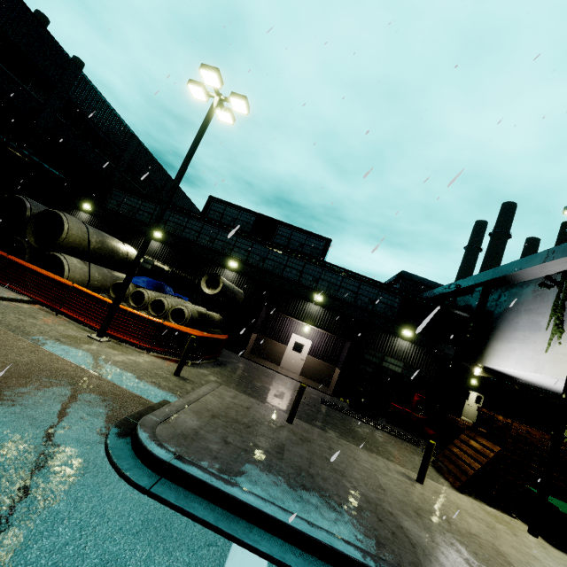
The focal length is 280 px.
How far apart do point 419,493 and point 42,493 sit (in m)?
8.14

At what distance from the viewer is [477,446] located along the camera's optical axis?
1010 cm

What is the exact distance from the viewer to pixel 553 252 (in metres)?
12.9

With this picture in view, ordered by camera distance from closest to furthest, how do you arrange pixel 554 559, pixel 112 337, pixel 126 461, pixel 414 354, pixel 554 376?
pixel 126 461
pixel 554 559
pixel 112 337
pixel 554 376
pixel 414 354

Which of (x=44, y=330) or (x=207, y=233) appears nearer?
(x=44, y=330)

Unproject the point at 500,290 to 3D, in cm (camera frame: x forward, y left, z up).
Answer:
(1731, -1328, -41)

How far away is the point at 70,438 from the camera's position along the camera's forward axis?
4.47 meters

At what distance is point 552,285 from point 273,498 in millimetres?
16044

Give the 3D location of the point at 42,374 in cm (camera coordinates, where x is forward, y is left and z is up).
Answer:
(608, 516, -195)

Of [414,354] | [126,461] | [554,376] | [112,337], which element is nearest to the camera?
[126,461]

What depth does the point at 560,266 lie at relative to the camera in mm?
12922

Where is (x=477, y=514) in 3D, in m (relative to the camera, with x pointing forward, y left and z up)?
(7.62, -5.22, -6.20)

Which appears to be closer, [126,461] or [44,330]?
[126,461]

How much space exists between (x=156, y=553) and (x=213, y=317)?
13.7 meters

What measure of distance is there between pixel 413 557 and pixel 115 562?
4.48 m

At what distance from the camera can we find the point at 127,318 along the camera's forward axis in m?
10.1

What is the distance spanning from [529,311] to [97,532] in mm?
18407

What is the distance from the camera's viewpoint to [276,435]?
730 centimetres

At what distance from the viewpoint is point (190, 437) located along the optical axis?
546 centimetres

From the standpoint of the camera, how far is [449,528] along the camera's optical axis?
20.1ft

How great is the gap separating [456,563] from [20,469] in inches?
275

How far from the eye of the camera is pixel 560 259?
1241 centimetres

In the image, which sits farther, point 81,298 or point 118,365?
point 81,298
